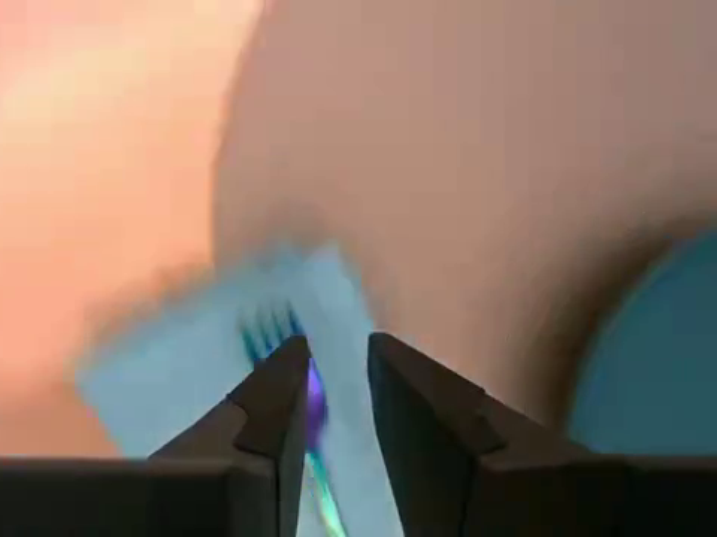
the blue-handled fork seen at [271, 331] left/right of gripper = left
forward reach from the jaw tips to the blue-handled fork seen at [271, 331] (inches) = 3.0
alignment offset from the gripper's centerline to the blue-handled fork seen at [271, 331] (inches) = 0.8 left; 1.2 down
